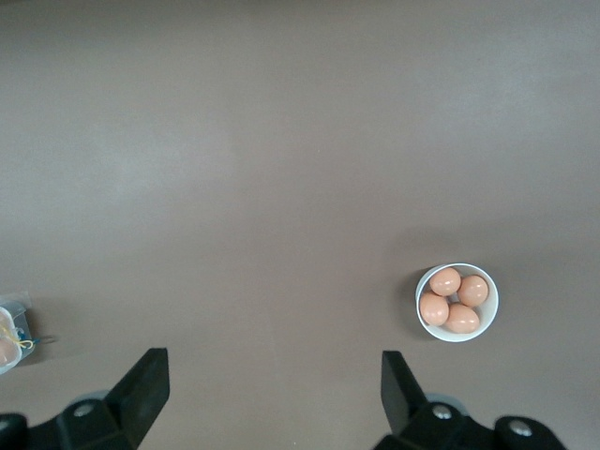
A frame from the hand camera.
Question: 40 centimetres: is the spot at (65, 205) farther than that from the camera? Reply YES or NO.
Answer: YES

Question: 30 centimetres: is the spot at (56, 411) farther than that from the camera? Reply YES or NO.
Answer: YES

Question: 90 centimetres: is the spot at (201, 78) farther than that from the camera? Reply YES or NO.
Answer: NO

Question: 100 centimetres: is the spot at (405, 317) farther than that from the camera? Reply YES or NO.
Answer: NO

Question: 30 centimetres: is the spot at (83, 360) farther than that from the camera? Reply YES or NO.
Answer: YES

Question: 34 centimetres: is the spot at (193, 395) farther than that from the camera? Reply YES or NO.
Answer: YES

